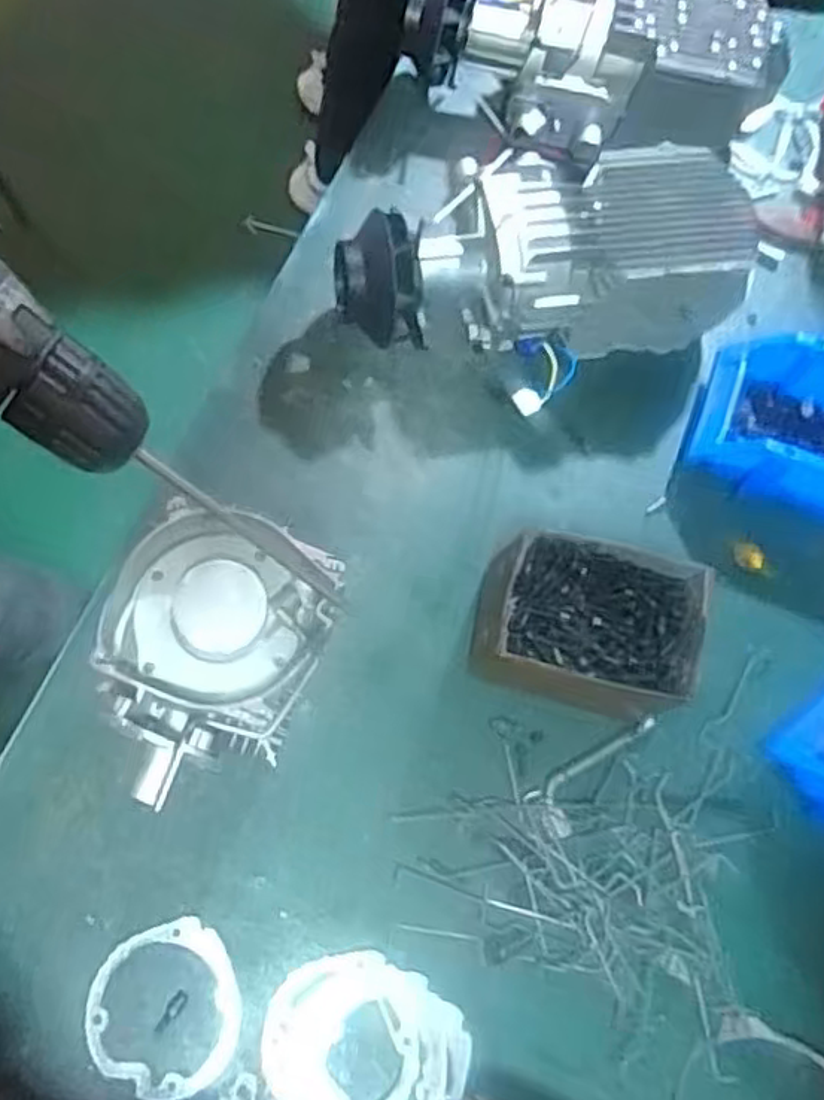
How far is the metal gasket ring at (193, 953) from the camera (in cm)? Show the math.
Edge pixels: (163, 922), (162, 1099)
True size ≈ 12.2 cm
Apparent size = sqrt((163 - 162)^2 + (1099 - 922)^2) = 177 px
Focal length ≈ 880 px
Depth = focal length * true size / apparent size = 880 * 12.2 / 177 = 60.7 cm
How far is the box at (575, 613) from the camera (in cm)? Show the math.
Edge pixels: (476, 600), (702, 648)
True size ≈ 16.7 cm
Apparent size = sqrt((702 - 476)^2 + (648 - 600)^2) = 231 px
Depth = focal length * true size / apparent size = 880 * 16.7 / 231 = 63.6 cm
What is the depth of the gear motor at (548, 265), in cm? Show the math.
Edge pixels: (333, 267), (760, 246)
True size ≈ 35.9 cm
Apparent size = sqrt((760 - 333)^2 + (267 - 246)^2) = 428 px
Depth = focal length * true size / apparent size = 880 * 35.9 / 428 = 73.8 cm
